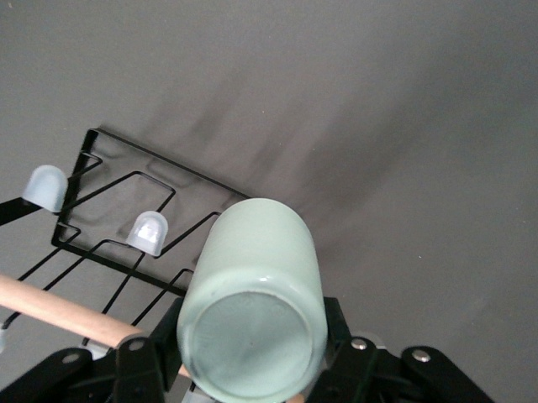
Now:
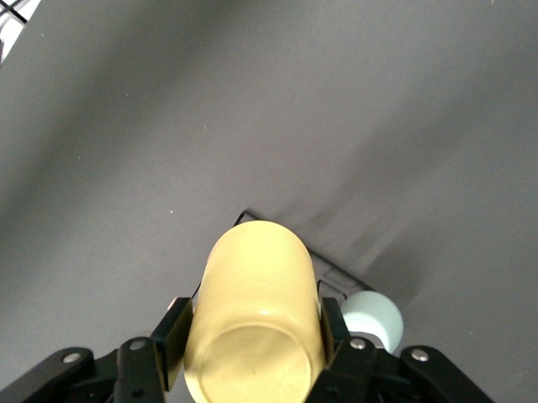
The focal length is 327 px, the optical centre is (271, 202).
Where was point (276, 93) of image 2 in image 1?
out of view
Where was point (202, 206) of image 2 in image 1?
[34, 128]
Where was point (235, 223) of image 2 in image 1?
[87, 148]
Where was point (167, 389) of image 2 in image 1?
on the gripper
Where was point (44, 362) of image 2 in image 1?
on the gripper
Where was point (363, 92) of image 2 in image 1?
out of view
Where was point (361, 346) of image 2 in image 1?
on the gripper
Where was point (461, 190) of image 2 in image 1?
[385, 66]
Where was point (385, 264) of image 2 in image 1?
[301, 182]
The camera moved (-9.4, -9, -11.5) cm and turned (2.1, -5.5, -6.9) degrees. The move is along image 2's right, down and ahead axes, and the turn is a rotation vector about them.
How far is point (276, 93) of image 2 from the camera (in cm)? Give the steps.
Match in image 1: out of view, so can't triangulate
Depth by eye ≈ 41.7 cm
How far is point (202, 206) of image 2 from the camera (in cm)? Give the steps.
Match in image 1: (34, 128)
Lens distortion: small
With the camera's turn undone = (34, 128) rotated by (-2.1, 5.5, 6.9) degrees = (90, 120)
Parallax in x = 90 - 202 = -112 px
Pixels from centre = 90 - 271 = -181 px
Depth = (focal length * move right - pixels from centre * move ahead) / parallax = (327 * (-9.4) - (-181) * (-11.5)) / (-112) = (-3073.8 - 2081.5) / (-112) = -5155.3 / (-112) = 46.0 cm
